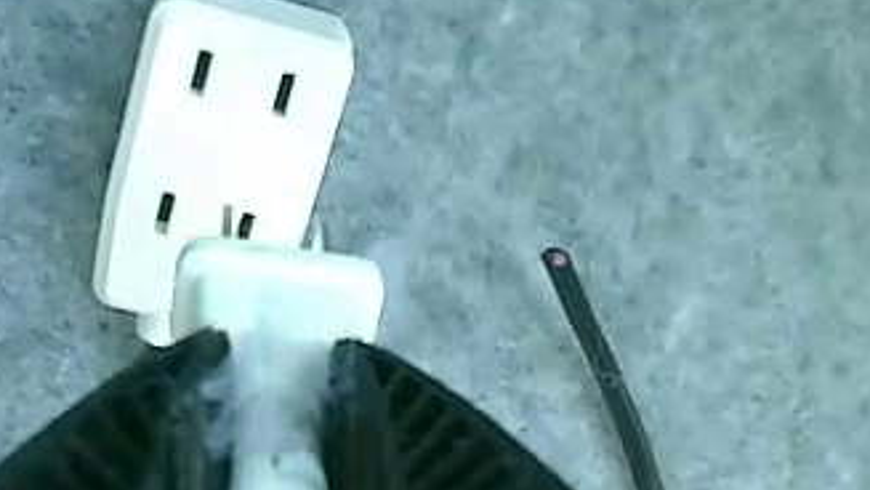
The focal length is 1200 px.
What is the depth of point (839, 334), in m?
0.210
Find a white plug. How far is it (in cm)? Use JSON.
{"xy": [238, 94], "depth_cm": 17.1}
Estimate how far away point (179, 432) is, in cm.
11.5
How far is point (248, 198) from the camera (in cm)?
17.8
